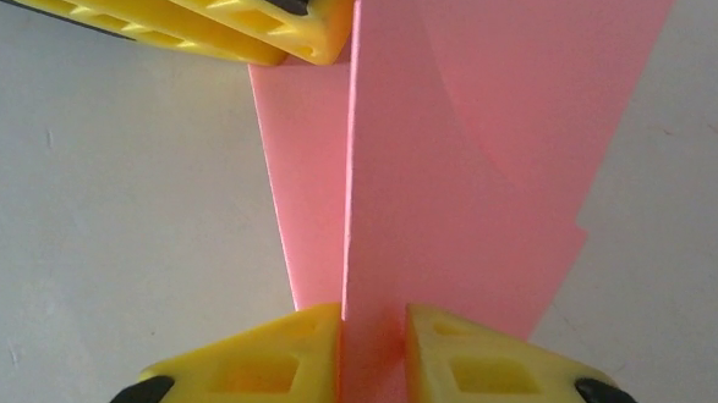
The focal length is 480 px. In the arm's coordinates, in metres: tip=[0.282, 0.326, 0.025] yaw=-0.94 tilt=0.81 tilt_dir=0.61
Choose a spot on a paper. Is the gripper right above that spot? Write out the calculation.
Paper: pixel (493, 108)
Going straight down, the gripper lands at: (374, 326)
Gap right in the picture ≈ 0.029 m
Gap up in the picture ≈ 0.052 m
Picture right, in the arm's axes = (cos(yaw), sin(yaw)) = (cos(-0.94), sin(-0.94)) = (0.590, -0.808)
Picture up, in the arm's axes = (-sin(yaw), cos(yaw)) = (0.808, 0.590)
Move = gap right × picture right + gap up × picture up = 0.029 × (0.590, -0.808) + 0.052 × (0.808, 0.590) = (0.059, 0.007) m
Goal = tip + move = (0.282, 0.326) + (0.059, 0.007) = (0.341, 0.333) m
Length of the move = √(0.059² + 0.007²) = 0.059 m
Lined up (within 0.02 m)? 0.059 ≥ 0.02, so no
